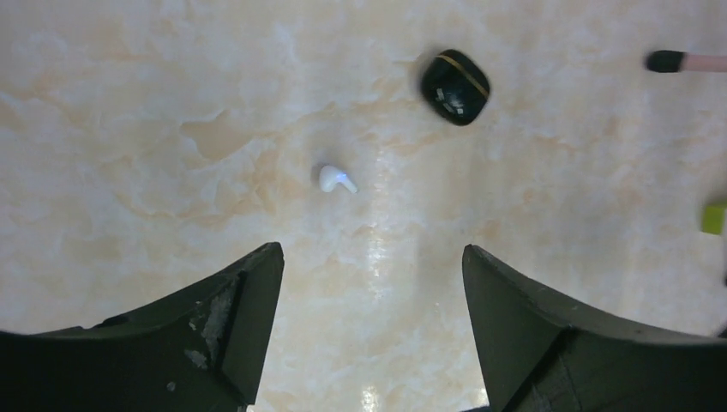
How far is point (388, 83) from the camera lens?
0.889 feet

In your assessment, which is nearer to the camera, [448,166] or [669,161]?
[448,166]

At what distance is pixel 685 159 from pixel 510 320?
436 mm

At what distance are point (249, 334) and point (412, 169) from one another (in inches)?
8.03

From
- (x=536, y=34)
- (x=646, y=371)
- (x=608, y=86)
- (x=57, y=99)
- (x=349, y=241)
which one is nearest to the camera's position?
(x=646, y=371)

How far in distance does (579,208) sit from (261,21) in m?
0.32

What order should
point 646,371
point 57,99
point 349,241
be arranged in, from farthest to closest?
point 349,241 > point 57,99 > point 646,371

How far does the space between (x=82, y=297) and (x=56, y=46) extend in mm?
148

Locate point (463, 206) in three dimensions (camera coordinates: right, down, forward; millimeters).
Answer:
(79, 0, 312)

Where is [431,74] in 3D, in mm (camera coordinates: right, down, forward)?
(44, -94, 265)

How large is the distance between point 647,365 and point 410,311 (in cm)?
27.1

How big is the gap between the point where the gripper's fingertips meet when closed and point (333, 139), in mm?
136

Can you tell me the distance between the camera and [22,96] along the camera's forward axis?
0.20 metres

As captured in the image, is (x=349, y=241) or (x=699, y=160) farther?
(x=699, y=160)

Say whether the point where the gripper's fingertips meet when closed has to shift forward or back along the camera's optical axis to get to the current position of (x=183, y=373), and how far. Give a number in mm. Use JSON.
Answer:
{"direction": "back", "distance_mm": 77}

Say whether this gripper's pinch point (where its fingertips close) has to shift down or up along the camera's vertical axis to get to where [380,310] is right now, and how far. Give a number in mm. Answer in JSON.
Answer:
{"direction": "down", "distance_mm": 66}

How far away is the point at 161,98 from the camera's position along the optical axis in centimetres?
22.4

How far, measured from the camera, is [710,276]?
451 mm

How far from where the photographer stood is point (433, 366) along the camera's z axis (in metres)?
0.33

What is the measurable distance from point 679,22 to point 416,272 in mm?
358

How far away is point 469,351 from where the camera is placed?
342 mm

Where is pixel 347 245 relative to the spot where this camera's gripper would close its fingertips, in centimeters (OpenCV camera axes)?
(-1.7, 1.0, 13.3)

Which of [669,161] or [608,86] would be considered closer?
[608,86]

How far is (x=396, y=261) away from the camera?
0.30 meters

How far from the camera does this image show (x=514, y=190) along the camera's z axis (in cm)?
32.7

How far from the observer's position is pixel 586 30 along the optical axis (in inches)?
12.70

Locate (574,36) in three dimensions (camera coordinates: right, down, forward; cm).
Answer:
(17.9, -14.8, 32.0)
